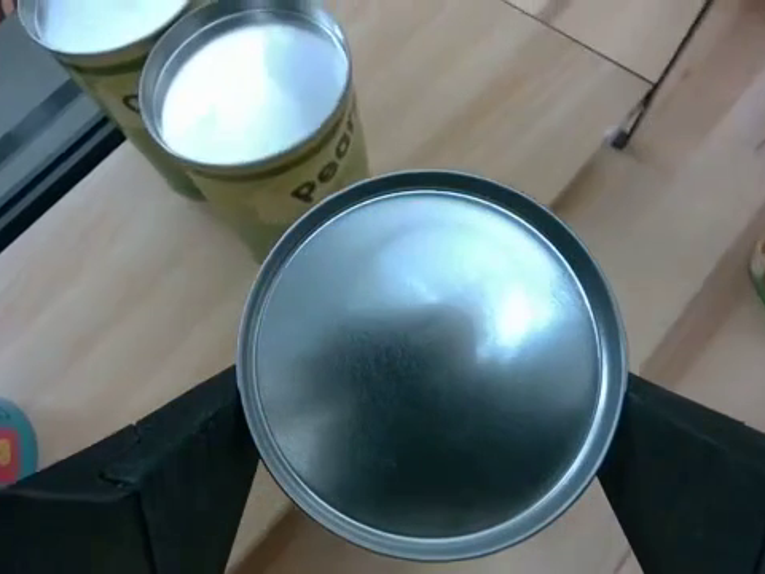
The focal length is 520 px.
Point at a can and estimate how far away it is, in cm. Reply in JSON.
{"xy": [431, 359], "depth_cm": 8.7}
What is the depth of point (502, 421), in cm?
8.4
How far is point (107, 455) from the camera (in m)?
0.065
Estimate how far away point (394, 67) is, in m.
0.272
